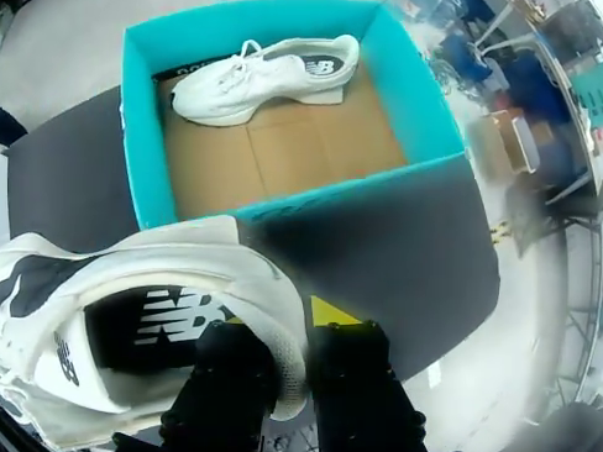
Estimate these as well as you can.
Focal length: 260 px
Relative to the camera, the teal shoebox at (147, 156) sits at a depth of 266 millimeters.
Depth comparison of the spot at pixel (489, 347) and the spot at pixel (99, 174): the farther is the spot at pixel (489, 347).
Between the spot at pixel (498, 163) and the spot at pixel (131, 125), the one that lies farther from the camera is the spot at pixel (498, 163).
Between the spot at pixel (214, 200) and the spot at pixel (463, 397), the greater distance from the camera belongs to the spot at pixel (463, 397).
